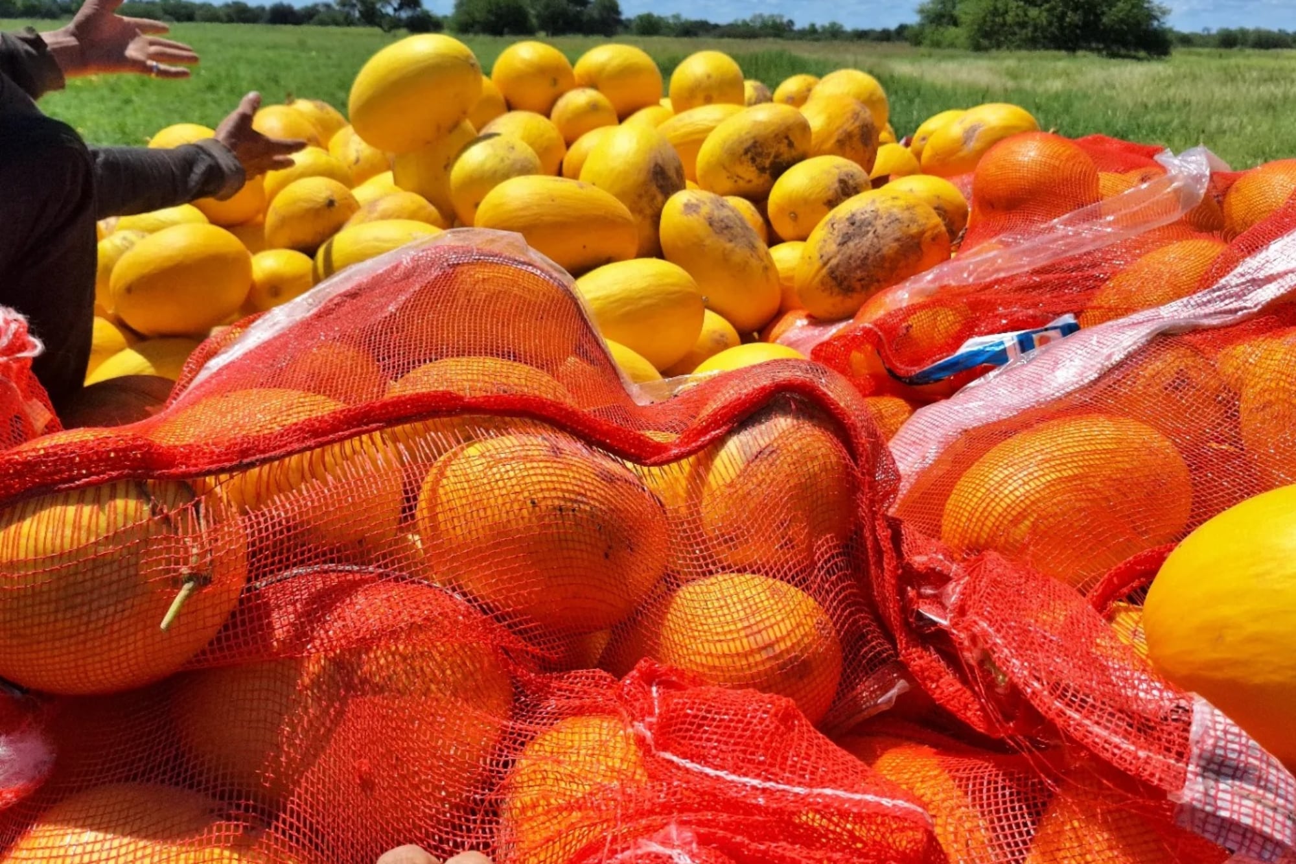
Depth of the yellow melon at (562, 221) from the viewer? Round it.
158 cm
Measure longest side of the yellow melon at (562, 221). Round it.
23 cm
